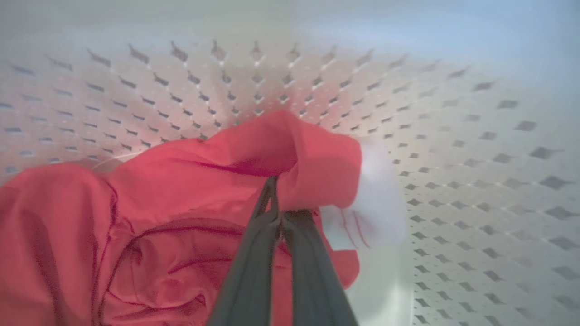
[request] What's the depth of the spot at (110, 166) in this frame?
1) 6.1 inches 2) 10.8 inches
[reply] 1
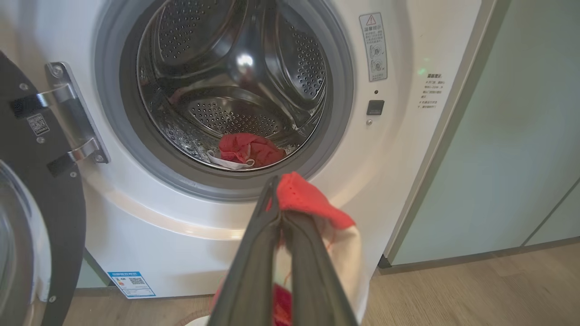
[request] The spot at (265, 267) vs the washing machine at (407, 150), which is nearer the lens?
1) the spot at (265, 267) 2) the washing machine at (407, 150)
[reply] 1
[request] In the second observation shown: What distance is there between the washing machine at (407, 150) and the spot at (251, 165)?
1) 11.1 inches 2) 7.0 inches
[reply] 1
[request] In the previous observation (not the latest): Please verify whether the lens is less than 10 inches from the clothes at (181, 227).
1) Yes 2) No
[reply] 1
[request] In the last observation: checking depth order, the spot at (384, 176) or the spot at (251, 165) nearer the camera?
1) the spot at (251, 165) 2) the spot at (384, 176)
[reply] 2
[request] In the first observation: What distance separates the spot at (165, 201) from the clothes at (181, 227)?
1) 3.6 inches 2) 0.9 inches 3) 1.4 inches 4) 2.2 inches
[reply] 2
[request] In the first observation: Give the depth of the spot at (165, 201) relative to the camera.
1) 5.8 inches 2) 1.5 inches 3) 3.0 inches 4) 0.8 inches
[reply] 1
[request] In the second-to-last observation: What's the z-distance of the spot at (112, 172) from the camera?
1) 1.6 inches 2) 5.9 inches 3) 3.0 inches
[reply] 2
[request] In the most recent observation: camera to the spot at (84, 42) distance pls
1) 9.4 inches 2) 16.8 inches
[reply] 1
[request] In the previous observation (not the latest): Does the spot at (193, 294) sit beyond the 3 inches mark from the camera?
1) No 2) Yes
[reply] 2
